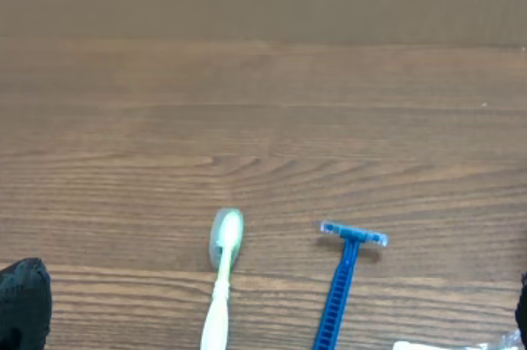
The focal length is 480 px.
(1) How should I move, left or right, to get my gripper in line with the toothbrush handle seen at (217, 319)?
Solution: left
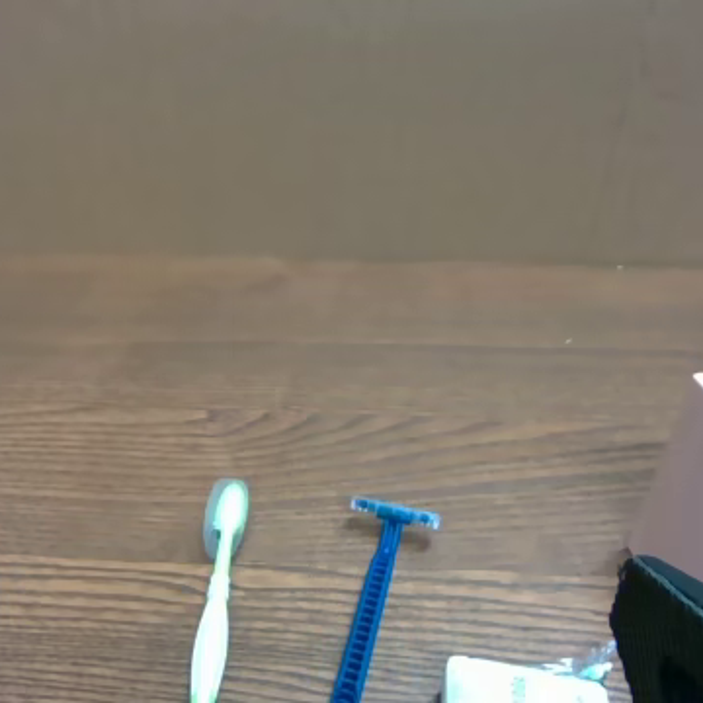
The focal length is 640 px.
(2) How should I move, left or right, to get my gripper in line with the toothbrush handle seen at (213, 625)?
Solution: left
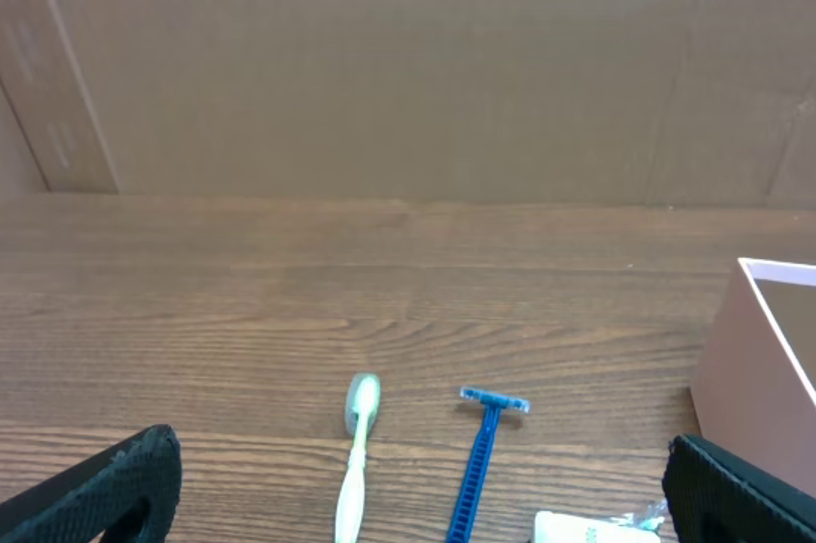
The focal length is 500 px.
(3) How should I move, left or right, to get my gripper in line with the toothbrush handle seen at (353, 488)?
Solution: left
